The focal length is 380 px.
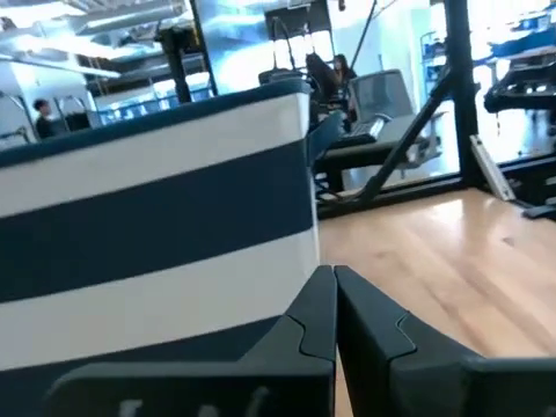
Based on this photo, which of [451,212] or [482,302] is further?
[451,212]

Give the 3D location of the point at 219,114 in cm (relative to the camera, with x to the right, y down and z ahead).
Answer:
(-3.3, -5.3, 21.4)

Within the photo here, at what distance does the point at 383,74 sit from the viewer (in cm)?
249.0

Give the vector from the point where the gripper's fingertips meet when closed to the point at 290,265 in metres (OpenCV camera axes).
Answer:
(-0.007, 0.019, 0.146)

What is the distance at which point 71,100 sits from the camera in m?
4.181

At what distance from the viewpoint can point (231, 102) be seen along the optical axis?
216mm

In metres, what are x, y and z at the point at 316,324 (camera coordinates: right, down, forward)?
(0.007, 0.022, 0.070)

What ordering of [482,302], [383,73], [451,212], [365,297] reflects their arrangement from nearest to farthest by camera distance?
[365,297] → [482,302] → [451,212] → [383,73]

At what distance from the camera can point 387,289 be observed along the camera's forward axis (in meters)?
0.468

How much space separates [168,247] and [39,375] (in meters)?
0.133

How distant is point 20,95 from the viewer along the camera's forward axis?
403.5 centimetres

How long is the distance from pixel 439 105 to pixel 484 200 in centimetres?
20.2

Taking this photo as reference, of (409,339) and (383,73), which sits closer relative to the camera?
(409,339)

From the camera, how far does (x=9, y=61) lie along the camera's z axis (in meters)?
3.963

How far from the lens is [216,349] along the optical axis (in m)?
0.268

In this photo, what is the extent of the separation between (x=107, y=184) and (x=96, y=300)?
0.079 m

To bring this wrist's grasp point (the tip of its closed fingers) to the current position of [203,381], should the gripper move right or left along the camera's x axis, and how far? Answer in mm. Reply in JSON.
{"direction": "left", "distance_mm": 22}

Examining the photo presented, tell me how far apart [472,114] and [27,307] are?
0.746 meters

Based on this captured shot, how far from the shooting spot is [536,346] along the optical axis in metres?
0.317

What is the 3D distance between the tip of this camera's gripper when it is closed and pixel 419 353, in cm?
5.2

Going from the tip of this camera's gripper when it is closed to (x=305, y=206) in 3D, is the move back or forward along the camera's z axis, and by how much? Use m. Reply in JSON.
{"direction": "forward", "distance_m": 0.136}

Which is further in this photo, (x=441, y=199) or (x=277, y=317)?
(x=441, y=199)

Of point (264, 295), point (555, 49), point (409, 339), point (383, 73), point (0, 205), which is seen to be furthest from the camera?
point (555, 49)

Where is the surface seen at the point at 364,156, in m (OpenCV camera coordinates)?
(0.249, -0.148, 1.070)

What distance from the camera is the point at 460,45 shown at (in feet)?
2.208

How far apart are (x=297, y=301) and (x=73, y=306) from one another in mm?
213

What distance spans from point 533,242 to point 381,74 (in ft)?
7.385
